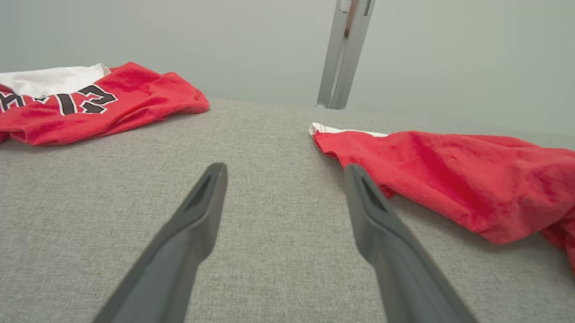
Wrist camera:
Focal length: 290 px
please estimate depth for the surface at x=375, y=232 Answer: around 7.7 centimeters
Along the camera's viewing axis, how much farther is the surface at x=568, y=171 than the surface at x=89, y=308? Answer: around 3.6 centimeters
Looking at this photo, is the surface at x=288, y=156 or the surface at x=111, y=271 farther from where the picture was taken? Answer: the surface at x=288, y=156
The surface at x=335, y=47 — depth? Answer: around 68.3 centimeters
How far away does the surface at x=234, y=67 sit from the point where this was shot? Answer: around 69.7 centimeters
